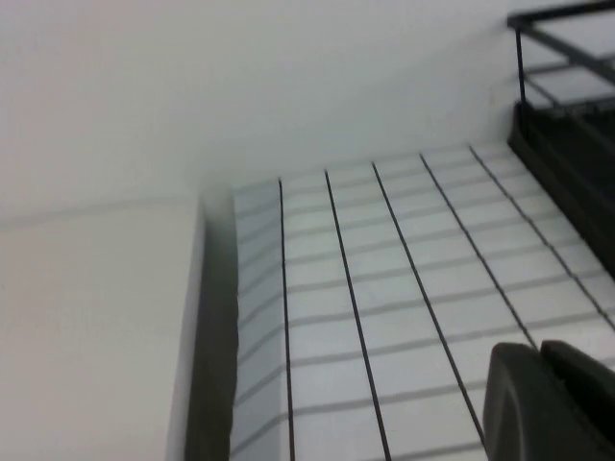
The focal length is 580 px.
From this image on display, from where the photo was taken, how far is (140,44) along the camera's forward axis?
565mm

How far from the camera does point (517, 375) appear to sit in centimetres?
9.8

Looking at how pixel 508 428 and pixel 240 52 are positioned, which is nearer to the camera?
pixel 508 428

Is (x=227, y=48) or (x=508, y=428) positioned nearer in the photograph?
(x=508, y=428)

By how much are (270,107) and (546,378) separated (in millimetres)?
546

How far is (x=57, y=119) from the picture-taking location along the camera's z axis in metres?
0.601

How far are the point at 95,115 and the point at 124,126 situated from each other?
2.9 cm

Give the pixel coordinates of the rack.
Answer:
[567,115]

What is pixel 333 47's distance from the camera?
0.585m

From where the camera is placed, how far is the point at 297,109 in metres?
0.616

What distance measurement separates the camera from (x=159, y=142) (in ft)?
2.046

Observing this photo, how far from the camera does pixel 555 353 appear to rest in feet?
0.351

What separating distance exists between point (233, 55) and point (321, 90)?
0.096m

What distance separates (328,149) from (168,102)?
17.5 cm

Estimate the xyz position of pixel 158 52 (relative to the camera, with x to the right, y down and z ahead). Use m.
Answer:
(-0.147, -0.179, 0.571)

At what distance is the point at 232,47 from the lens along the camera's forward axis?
57.7cm

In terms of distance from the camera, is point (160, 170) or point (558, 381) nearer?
point (558, 381)

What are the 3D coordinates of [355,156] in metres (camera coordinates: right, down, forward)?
(0.050, -0.090, 0.652)
